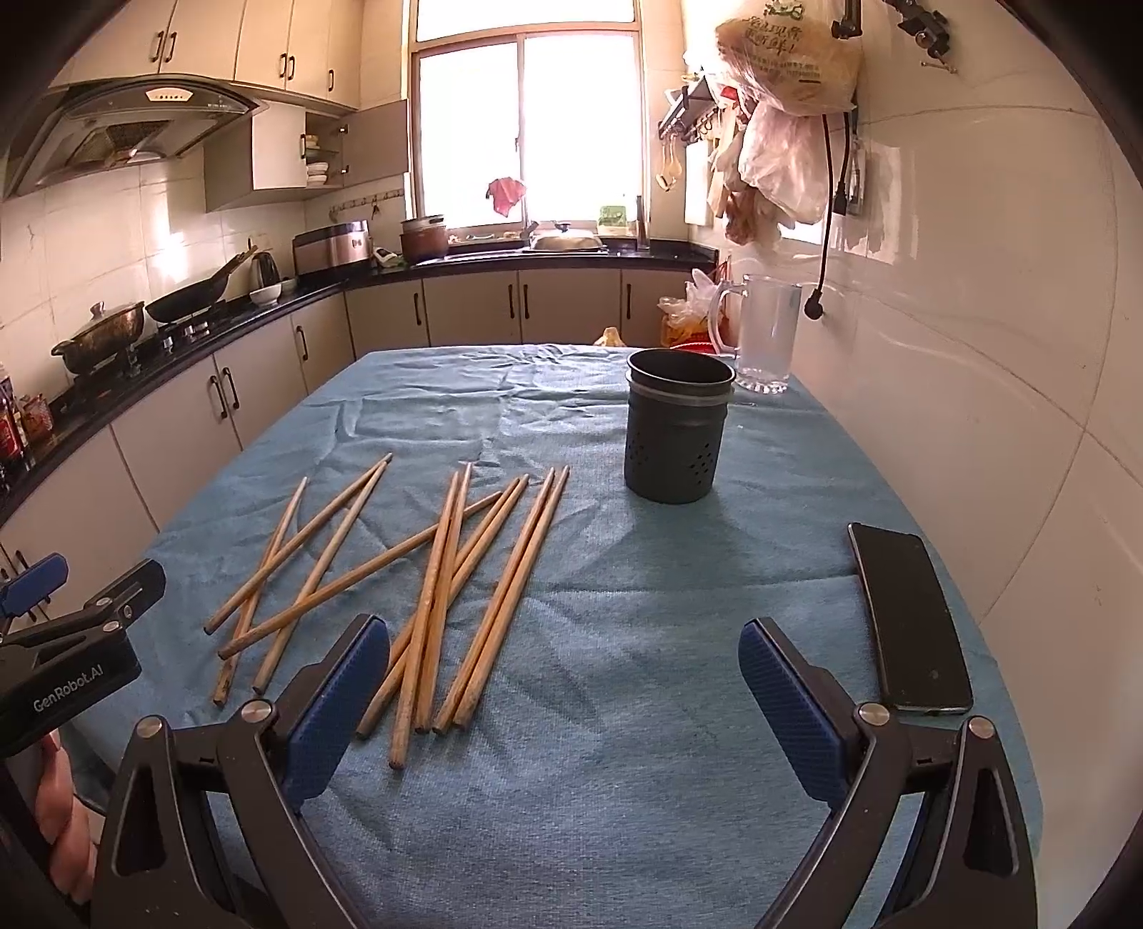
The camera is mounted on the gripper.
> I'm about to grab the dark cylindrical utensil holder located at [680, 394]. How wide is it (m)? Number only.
0.070
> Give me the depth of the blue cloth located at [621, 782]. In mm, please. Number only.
163
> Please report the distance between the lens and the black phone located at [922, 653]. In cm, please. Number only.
18.7
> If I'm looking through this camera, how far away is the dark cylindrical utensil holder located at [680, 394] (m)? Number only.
0.280
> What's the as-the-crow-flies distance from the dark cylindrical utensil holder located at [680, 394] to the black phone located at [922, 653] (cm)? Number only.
23.4
